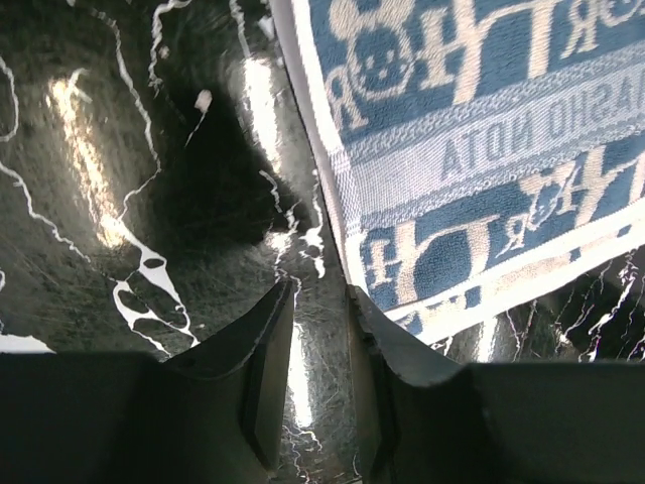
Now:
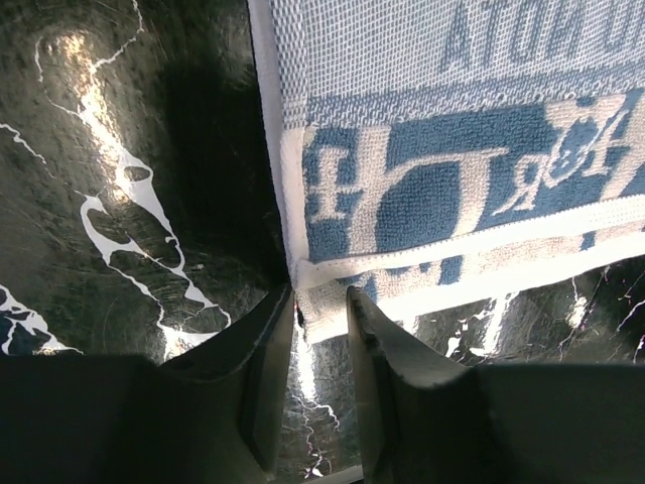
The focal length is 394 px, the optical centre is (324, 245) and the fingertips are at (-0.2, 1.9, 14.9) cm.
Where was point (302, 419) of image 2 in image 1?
[290, 445]
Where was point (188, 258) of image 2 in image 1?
[193, 320]
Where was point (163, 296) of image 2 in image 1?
[173, 350]
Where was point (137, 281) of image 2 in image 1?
[153, 340]
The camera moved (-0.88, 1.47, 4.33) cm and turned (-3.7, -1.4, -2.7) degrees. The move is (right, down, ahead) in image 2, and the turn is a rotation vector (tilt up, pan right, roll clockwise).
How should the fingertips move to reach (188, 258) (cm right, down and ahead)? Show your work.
Same point in image 1: (193, 320)
Lens distortion: small
Without the rotation = (193, 320) rotated by (3.7, 1.4, 2.7) degrees = (202, 288)
Disparity in y = 288 - 258 = 30 px
Pixels from centre = 288 - 245 = 43 px
Depth = (focal length * move down - pixels from centre * move ahead) / disparity = (394 * 1.47 - 43 * 4.33) / 30 = (579.18 - 186.19) / 30 = 392.99 / 30 = 13.1 cm
Right of the camera = (x - centre x) * depth / focal length = (188 - 324) * 13.1 / 394 = -4.5 cm
Down from the camera = (y - centre y) * depth / focal length = (258 - 245) * 13.1 / 394 = 0.4 cm
From the fingertips = (right, down, depth) - fingertips = (-4.5, 0.4, 13.1) - (-0.2, 1.9, 14.9) = (-4.3, -1.5, -1.8) cm
Between the fingers? no
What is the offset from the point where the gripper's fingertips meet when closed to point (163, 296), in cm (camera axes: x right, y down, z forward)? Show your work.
Same point in image 1: (173, 350)
Lens distortion: small
Without the rotation = (173, 350) rotated by (3.7, 1.4, 2.7) degrees = (182, 316)
Disparity in y = 316 - 296 = 20 px
Pixels from centre = 316 - 245 = 71 px
Depth = (focal length * move down - pixels from centre * move ahead) / disparity = (394 * 1.47 - 71 * 4.33) / 20 = (579.18 - 307.43) / 20 = 271.75 / 20 = 13.6 cm
Right of the camera = (x - centre x) * depth / focal length = (163 - 324) * 13.6 / 394 = -5.6 cm
Down from the camera = (y - centre y) * depth / focal length = (296 - 245) * 13.6 / 394 = 1.8 cm
From the fingertips = (right, down, depth) - fingertips = (-5.6, 1.8, 13.6) - (-0.2, 1.9, 14.9) = (-5.4, -0.1, -1.3) cm
Between the fingers? no
